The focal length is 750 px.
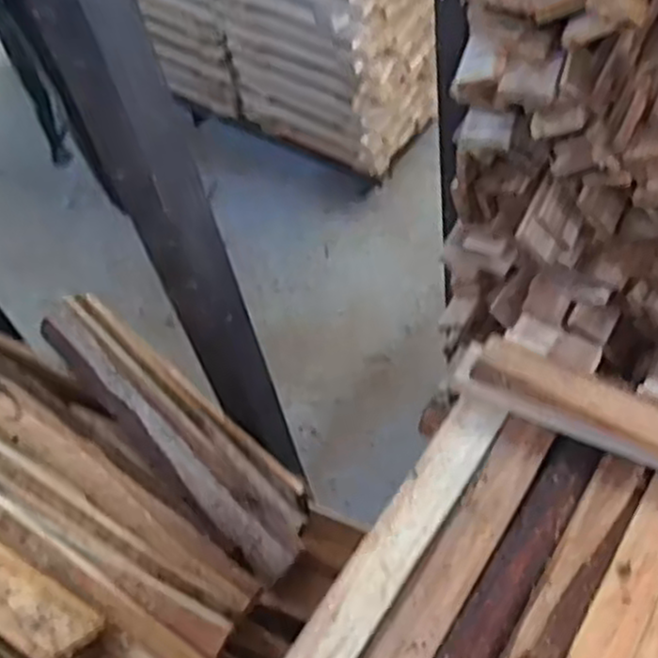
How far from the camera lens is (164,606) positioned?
30.02 inches

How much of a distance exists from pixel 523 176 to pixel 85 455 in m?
0.778

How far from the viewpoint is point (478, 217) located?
1.382m

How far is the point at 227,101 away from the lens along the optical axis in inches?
110.51

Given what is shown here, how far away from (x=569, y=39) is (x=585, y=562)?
0.742 meters

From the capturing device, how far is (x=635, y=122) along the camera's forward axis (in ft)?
3.326

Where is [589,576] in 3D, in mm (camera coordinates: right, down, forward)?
(187, 176, 494)

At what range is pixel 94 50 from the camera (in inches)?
24.11

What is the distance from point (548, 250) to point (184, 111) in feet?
6.418

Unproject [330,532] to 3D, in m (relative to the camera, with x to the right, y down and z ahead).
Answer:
(0.005, 0.263, 0.955)

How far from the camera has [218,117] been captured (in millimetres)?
2877

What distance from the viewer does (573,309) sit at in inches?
50.61

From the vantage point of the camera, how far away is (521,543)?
52.1cm

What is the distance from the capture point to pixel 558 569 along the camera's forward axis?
0.502 metres

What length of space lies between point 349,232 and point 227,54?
62.2cm

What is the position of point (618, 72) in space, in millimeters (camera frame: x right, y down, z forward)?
(381, -321, 1008)
